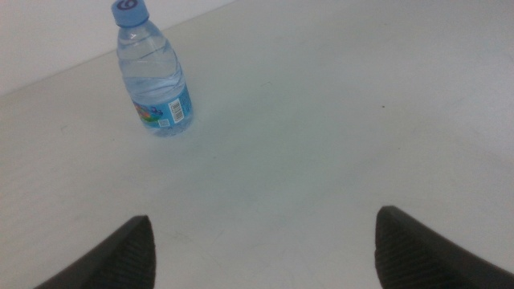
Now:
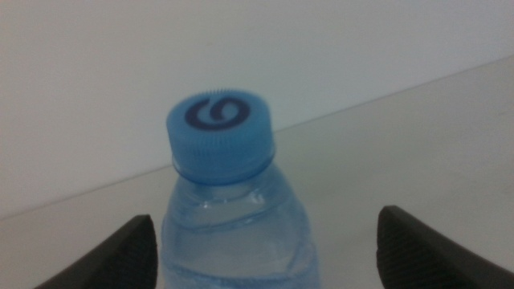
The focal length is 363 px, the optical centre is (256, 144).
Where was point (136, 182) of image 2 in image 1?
[99, 60]
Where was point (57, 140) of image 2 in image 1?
[48, 36]
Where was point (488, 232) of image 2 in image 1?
[291, 60]
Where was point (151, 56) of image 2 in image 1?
out of view
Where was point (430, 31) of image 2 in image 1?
out of view
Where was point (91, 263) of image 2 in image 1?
on the gripper
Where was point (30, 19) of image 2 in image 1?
out of view
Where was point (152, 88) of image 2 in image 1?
out of view
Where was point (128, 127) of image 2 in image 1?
[88, 24]
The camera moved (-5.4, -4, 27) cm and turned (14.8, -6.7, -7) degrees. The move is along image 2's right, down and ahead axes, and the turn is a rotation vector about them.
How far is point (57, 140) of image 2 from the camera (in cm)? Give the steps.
Same point in image 1: (48, 36)
Lens distortion: small
Corrected for the turn = (48, 36) rotated by (-14.8, 6.7, 7) degrees = (117, 116)
Shift in x = 117 - 57 = 60 px
Pixels from centre = 117 - 256 = -139 px
Depth = (focal length × move right - pixels from centre × move ahead) / shift = (363 × (-5.4) - (-139) × 27) / 60 = (-1960.2 - (-3753)) / 60 = 1792.8 / 60 = 29.9 cm
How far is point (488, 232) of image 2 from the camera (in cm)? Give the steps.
Same point in image 1: (291, 60)
Lens distortion: small
Corrected for the turn = (291, 60) rotated by (-14.8, 6.7, 7) degrees = (338, 162)
Shift in x = 338 - 488 = -150 px
Pixels from centre = 338 - 256 = 82 px
Depth = (focal length × move right - pixels from centre × move ahead) / shift = (363 × (-5.4) - 82 × 27) / (-150) = (-1960.2 - 2214) / (-150) = -4174.2 / (-150) = 27.8 cm
